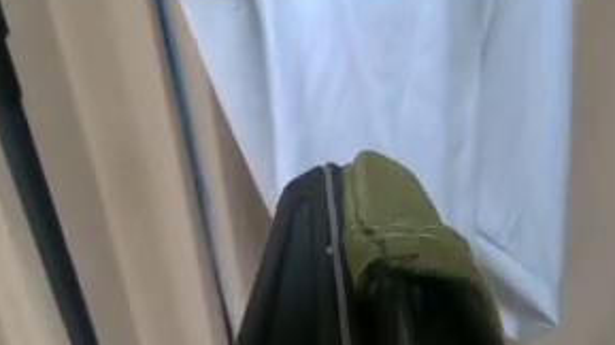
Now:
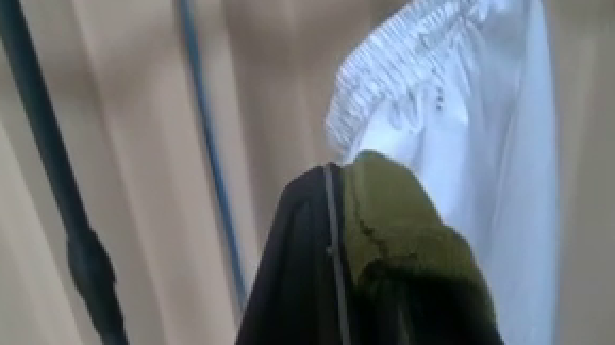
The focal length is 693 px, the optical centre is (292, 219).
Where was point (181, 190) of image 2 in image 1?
[118, 25]
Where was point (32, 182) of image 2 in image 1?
out of view
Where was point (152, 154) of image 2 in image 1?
out of view
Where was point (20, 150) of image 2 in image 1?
out of view
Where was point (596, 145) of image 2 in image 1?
out of view
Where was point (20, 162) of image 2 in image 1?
out of view
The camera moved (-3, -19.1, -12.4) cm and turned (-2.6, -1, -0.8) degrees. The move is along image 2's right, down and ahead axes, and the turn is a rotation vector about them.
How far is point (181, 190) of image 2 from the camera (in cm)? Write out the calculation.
Same point in image 1: (118, 25)
Lens distortion: small
Without the rotation = (118, 25) rotated by (2.6, 1, 0.8) degrees = (131, -11)
Parallax in y = -11 - 190 = -201 px
Pixels from centre = -11 - 219 = -230 px
Depth = (focal length × move down - pixels from centre × move ahead) / parallax = (693 × (-19.1) - (-230) × (-12.4)) / (-201) = (-13236.3 - 2852) / (-201) = -16088.3 / (-201) = 80.0 cm
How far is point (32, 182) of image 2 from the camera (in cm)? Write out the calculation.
Same point in image 1: out of view, so can't triangulate
Depth ≈ 77.3 cm
